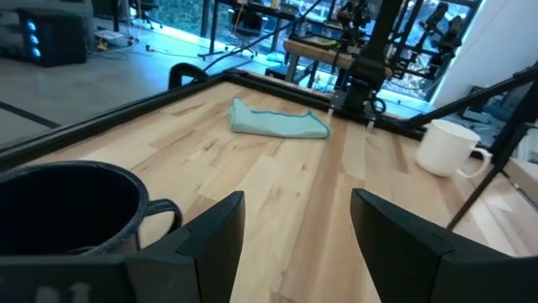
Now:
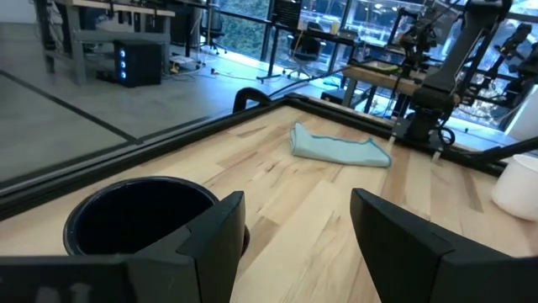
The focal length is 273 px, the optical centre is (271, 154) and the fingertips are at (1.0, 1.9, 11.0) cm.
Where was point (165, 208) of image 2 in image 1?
[82, 196]
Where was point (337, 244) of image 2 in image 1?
[277, 217]
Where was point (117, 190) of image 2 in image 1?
[15, 179]
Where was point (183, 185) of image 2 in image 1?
[104, 170]
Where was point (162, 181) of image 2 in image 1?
[75, 166]
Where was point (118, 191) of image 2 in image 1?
[16, 180]
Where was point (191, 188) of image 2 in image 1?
[114, 172]
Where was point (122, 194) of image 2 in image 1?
[22, 183]
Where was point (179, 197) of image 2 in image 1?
[98, 183]
